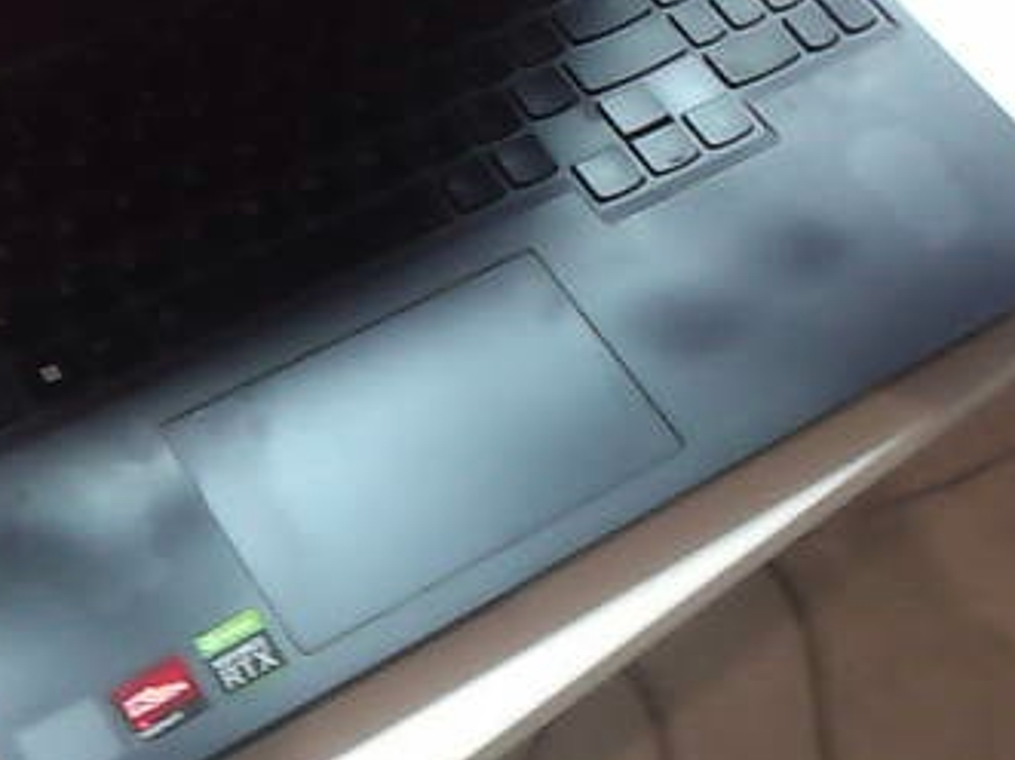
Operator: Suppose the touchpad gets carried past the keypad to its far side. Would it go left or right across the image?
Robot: right
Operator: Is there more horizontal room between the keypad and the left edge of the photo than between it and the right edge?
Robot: yes
